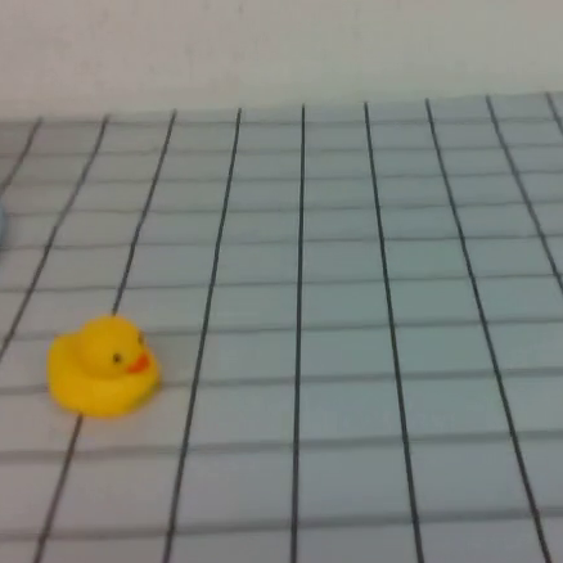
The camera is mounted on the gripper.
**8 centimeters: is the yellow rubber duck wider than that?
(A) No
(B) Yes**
(A) No

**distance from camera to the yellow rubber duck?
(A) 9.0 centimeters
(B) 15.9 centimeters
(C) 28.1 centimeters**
(C) 28.1 centimeters

